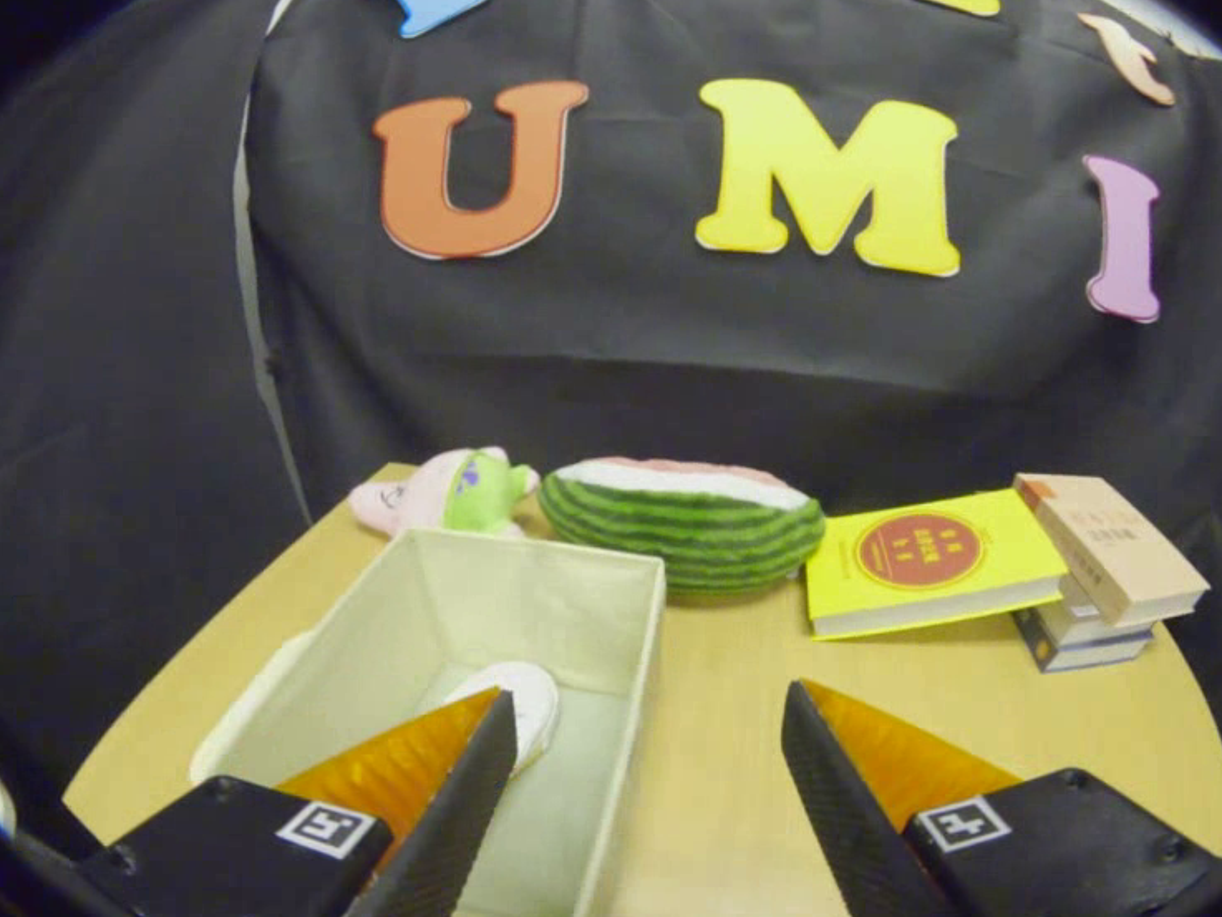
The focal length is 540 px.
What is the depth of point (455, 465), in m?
0.54
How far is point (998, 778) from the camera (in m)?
0.08
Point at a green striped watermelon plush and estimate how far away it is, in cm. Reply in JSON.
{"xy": [685, 526], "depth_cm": 48.0}
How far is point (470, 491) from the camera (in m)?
0.53
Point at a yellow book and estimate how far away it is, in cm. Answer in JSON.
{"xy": [929, 559], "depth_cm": 48.8}
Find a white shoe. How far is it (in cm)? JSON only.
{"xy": [528, 695], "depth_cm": 35.9}
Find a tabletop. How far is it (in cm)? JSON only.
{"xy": [727, 808], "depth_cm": 31.5}
